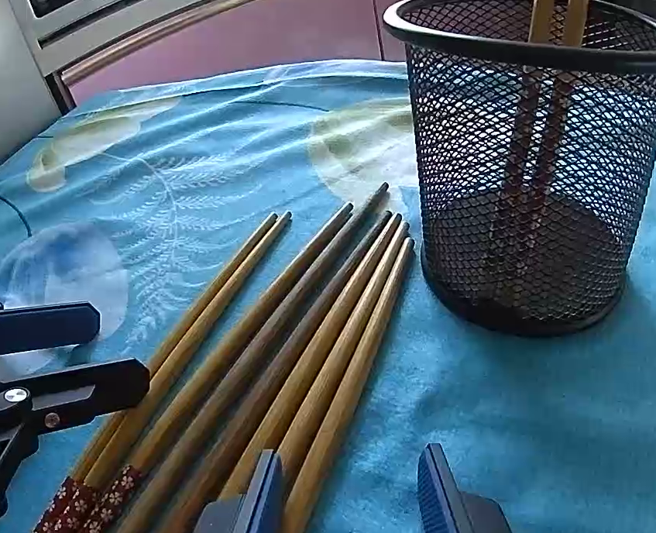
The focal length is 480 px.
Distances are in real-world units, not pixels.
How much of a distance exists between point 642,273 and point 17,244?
363 millimetres

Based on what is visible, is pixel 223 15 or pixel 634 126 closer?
pixel 634 126

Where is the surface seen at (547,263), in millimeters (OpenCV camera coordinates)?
(65, -3, 132)

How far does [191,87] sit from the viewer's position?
0.412 metres

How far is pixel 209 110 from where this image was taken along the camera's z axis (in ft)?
1.155

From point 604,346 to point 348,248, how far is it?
10.9cm

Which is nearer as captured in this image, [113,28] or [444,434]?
[444,434]

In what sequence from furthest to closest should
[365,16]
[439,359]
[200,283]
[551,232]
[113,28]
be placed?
[365,16]
[113,28]
[200,283]
[439,359]
[551,232]

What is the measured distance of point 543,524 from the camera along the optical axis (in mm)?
102

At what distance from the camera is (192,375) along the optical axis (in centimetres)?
16.5

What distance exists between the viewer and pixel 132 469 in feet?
0.436

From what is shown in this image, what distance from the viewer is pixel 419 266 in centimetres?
18.6

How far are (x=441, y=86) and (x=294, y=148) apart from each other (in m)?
0.168

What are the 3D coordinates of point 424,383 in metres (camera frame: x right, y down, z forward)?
(0.030, 0.037, 0.144)

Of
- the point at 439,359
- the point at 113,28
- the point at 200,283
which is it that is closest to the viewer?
the point at 439,359

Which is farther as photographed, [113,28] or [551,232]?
[113,28]

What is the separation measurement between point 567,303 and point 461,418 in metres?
0.052

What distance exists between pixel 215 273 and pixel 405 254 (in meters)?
0.083

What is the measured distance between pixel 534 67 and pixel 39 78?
60.9 centimetres

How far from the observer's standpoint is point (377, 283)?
0.177 metres

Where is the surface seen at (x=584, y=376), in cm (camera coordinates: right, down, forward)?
(8.2, 3.3, 13.3)

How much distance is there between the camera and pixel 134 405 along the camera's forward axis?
14.9cm

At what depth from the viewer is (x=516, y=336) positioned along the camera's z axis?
0.151 meters
